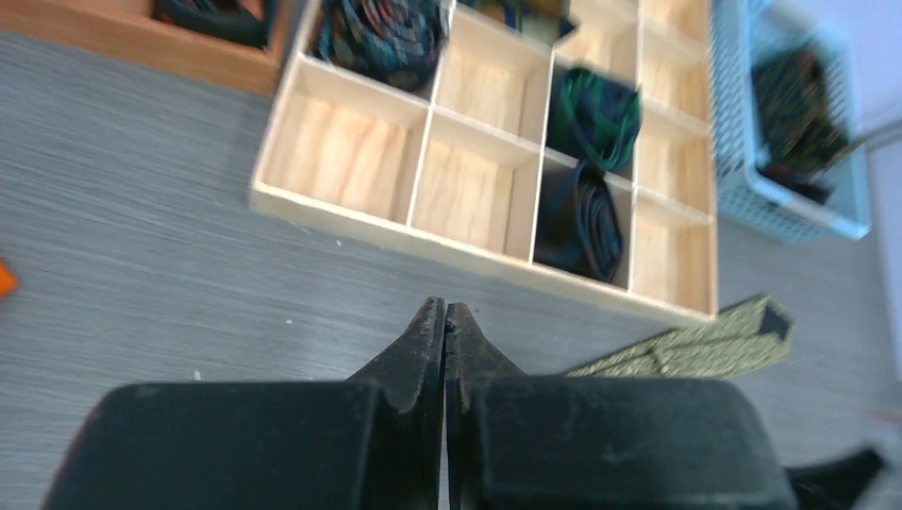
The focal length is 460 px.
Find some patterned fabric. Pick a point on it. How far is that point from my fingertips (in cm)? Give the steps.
Where the fingertips would meet: pixel (443, 313), depth ≈ 14.9 cm
Patterned fabric: pixel (383, 36), depth ≈ 35.6 cm
Ahead = object depth - fingertip depth = 35.6 - 14.9 = 20.7 cm
Right of the fingertips ≈ -5.0 cm
Down from the fingertips ≈ -19.0 cm
Total distance = √(ahead² + right² + down²) = √(20.7² + (-5.0)² + (-19.0)²) = 28.5 cm
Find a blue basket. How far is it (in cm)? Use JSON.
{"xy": [753, 199], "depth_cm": 51.2}
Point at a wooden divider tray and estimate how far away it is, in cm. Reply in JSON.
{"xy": [339, 169], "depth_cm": 38.0}
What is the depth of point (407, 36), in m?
0.367
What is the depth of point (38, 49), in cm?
31.5
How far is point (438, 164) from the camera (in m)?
0.418
